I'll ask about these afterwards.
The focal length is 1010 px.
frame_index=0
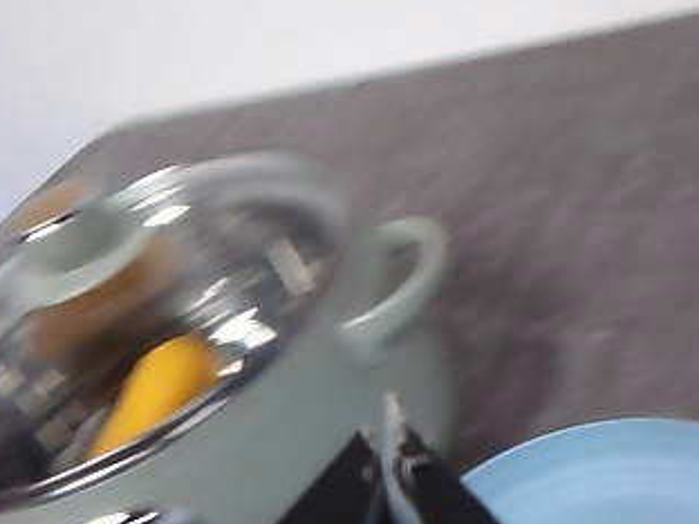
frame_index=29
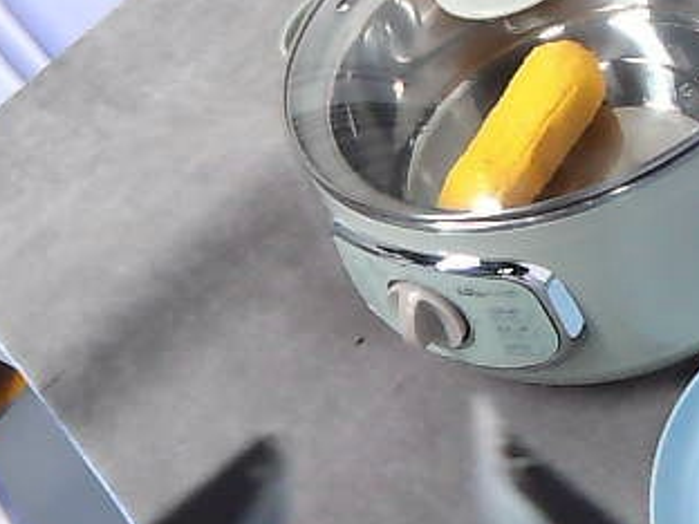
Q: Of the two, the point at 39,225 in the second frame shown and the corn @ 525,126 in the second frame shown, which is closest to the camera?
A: The corn @ 525,126 in the second frame shown
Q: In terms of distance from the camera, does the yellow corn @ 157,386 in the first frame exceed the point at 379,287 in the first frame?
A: Yes
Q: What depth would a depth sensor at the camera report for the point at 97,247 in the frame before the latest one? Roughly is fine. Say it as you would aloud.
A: Seventeen inches
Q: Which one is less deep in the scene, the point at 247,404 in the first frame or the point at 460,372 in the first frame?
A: The point at 247,404 in the first frame
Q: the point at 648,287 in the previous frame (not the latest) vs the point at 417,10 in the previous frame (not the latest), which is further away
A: The point at 417,10 in the previous frame (not the latest)
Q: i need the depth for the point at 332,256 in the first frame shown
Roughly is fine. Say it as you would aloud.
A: Seventeen inches
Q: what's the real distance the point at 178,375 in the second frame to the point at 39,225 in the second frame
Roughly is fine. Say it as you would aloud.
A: Eight inches
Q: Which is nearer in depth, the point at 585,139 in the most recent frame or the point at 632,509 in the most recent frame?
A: The point at 632,509 in the most recent frame
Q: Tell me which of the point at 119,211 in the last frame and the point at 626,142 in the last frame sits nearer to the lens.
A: The point at 626,142 in the last frame
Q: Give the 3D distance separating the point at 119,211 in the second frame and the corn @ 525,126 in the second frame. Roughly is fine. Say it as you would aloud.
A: Thirteen inches
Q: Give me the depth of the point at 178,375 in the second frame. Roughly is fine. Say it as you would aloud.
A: Twenty-three inches
